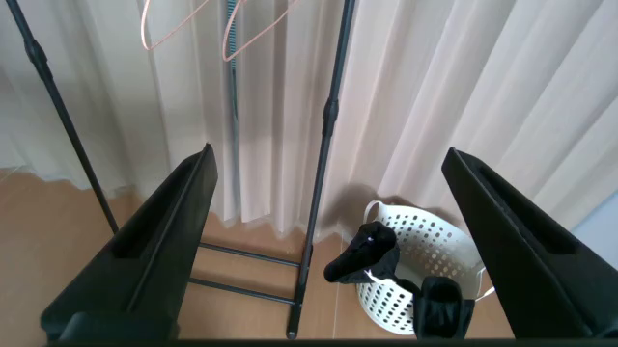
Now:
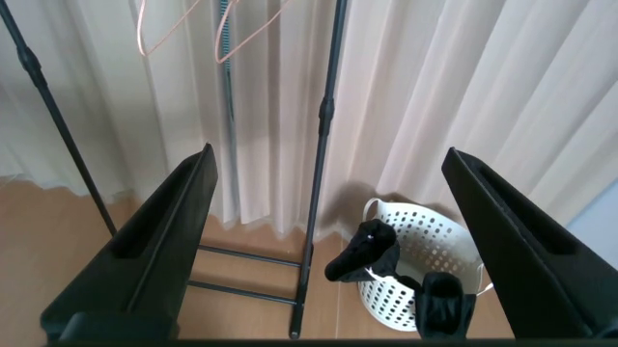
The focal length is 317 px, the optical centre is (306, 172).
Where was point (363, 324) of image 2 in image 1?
[361, 326]
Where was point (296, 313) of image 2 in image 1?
[294, 313]
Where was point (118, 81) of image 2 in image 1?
[123, 76]
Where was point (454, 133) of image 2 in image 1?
[457, 137]
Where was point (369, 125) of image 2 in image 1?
[372, 127]
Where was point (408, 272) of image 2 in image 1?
[408, 275]
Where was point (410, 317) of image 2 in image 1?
[408, 321]
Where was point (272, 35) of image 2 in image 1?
[278, 36]
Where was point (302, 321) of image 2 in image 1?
[300, 321]
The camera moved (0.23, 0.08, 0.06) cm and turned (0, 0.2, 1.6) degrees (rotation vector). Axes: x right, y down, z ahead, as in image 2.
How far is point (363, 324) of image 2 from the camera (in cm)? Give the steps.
In image 1: (361, 326)
Lens distortion: small
Without the rotation = (361, 326) rotated by (0, -0.2, -1.6) degrees = (364, 324)
Disparity in x = 364 - 363 = 1 px, too small to triangulate
Depth by eye ≈ 117.5 cm
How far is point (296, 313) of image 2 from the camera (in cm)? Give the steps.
In image 1: (294, 313)
Lens distortion: small
Without the rotation = (294, 313) rotated by (0, -0.2, -1.6) degrees = (297, 313)
Disparity in x = 297 - 296 = 1 px, too small to triangulate
Depth by eye ≈ 115.3 cm
